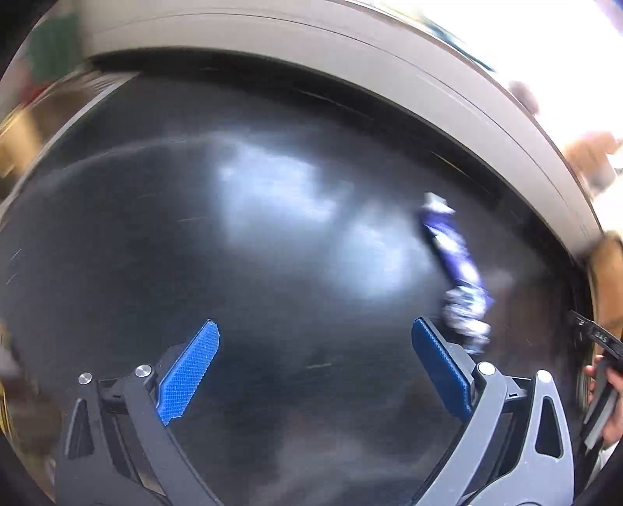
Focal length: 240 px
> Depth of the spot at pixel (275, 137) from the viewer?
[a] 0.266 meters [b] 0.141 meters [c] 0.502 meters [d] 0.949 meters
a
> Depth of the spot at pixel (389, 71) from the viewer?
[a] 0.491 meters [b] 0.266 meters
b
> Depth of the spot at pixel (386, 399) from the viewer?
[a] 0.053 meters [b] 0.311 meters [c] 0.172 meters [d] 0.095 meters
c
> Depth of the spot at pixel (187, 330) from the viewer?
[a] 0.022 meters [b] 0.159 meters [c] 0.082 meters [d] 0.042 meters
b
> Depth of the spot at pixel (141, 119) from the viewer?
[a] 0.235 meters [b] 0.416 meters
a
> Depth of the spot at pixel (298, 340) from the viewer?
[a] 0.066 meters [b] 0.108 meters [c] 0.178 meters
c
